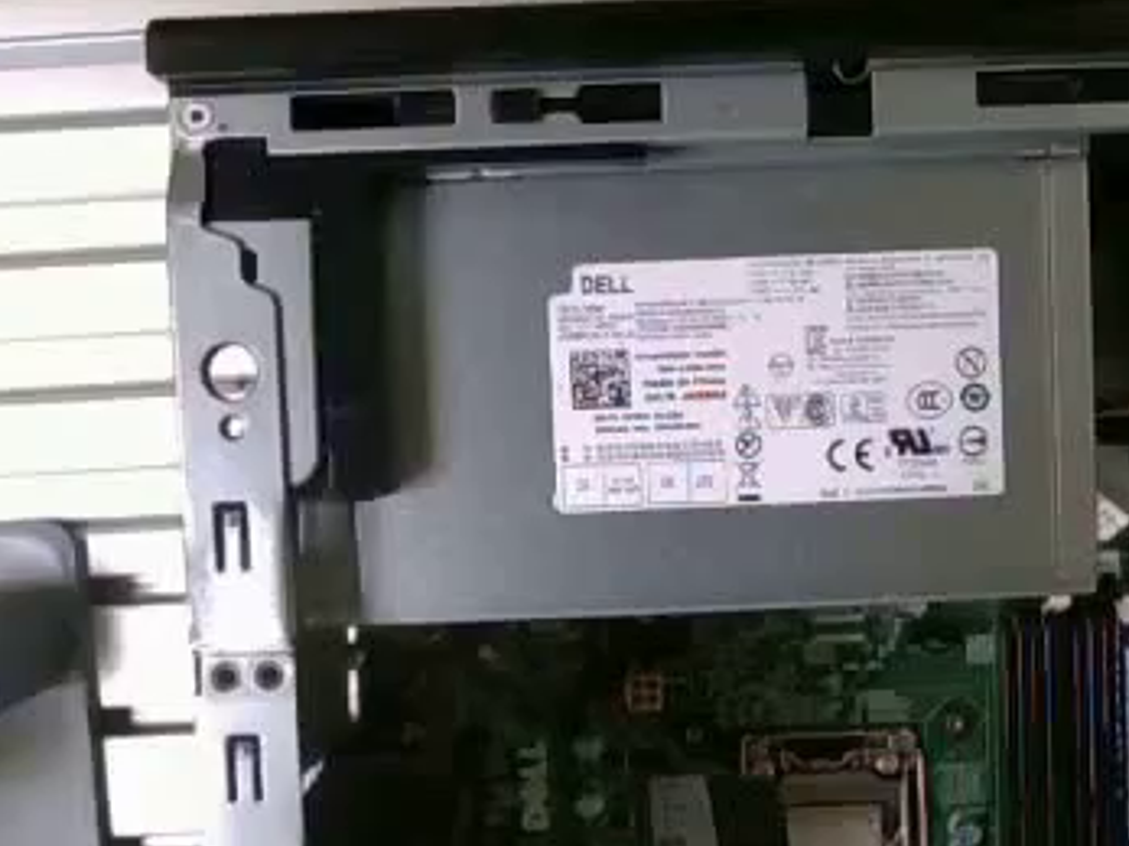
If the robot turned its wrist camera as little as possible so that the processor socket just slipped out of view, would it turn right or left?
left
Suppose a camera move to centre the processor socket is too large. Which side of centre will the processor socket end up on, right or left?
left
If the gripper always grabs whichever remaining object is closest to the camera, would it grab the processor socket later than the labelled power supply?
yes
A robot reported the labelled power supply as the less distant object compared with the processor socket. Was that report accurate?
yes
